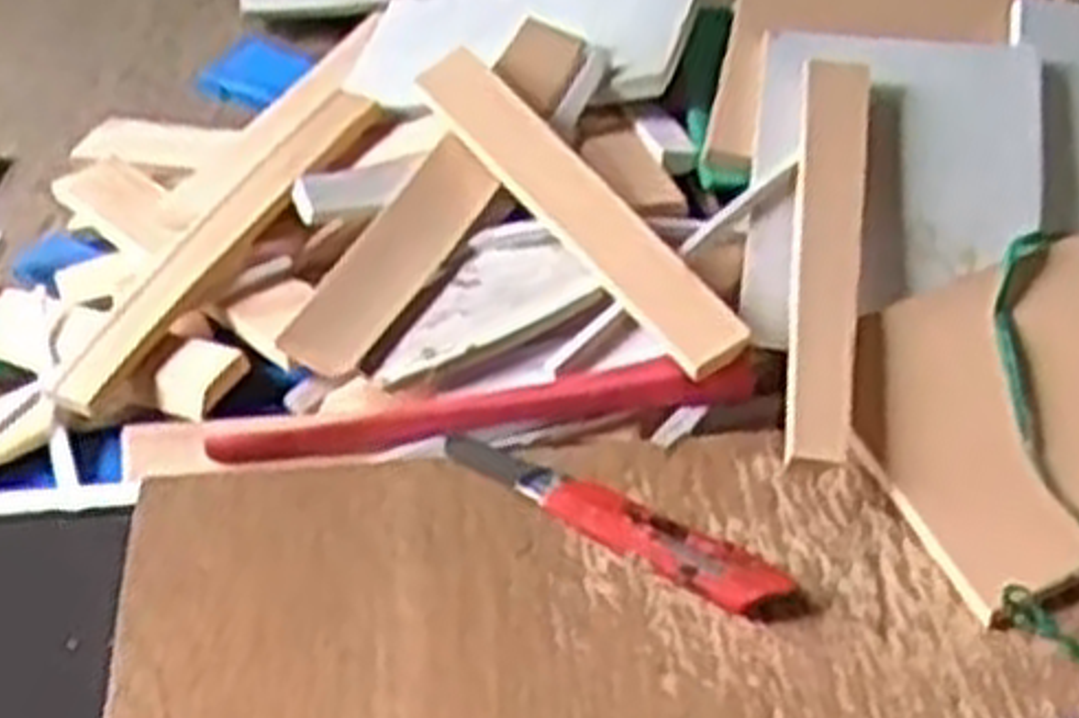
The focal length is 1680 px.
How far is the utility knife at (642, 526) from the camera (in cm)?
82.1
